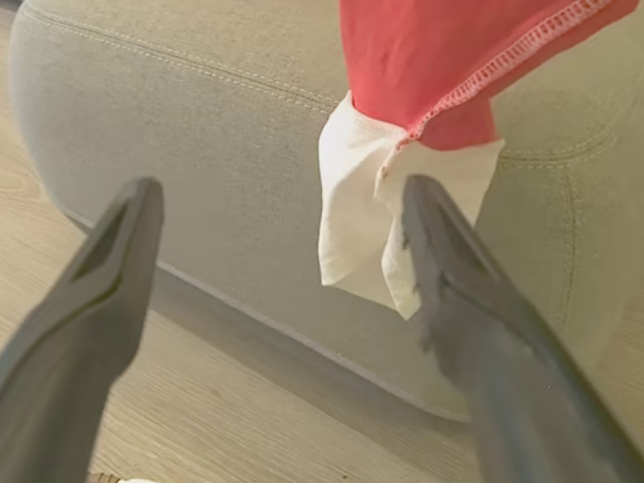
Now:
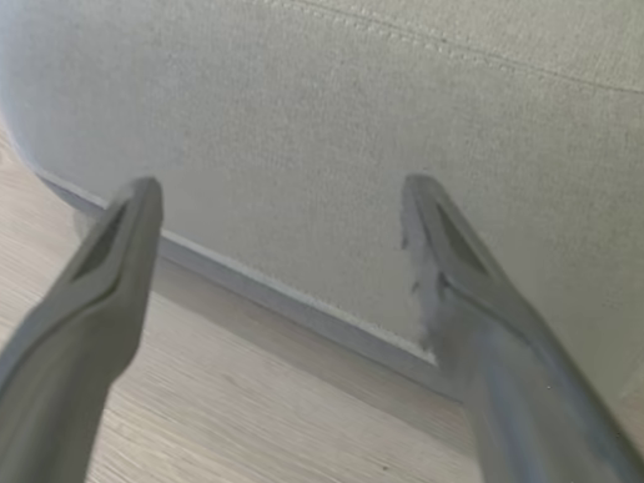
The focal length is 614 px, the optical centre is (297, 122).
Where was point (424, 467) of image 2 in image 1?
[380, 477]
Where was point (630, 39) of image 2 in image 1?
[505, 111]
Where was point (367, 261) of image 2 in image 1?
[311, 292]
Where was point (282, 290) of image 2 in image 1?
[253, 315]
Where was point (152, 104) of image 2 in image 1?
[140, 157]
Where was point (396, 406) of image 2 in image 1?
[361, 422]
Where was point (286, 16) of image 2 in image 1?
[234, 90]
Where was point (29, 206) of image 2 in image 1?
[60, 236]
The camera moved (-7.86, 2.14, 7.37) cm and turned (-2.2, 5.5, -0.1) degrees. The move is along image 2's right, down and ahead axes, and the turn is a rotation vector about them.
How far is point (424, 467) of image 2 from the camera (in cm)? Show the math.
Same point in image 1: (380, 477)
Lens distortion: small
Without the rotation = (380, 477) rotated by (2.2, -5.5, 0.1) degrees = (319, 444)
Disparity in x = 319 - 424 = -105 px
Pixels from centre = 319 - 297 = 22 px
Depth = (focal length × move right - pixels from centre × move ahead) / disparity = (614 × (-7.86) - 22 × 7.37) / (-105) = (-4826.04 - 162.14) / (-105) = -4988.18 / (-105) = 47.5 cm
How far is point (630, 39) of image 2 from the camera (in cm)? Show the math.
Same point in image 1: (505, 111)
Lens distortion: small
Without the rotation = (505, 111) rotated by (2.2, -5.5, 0.1) degrees = (441, 88)
Disparity in x = 441 - 630 = -189 px
Pixels from centre = 441 - 297 = 144 px
Depth = (focal length × move right - pixels from centre × move ahead) / disparity = (614 × (-7.86) - 144 × 7.37) / (-189) = (-4826.04 - 1061.28) / (-189) = -5887.32 / (-189) = 31.1 cm
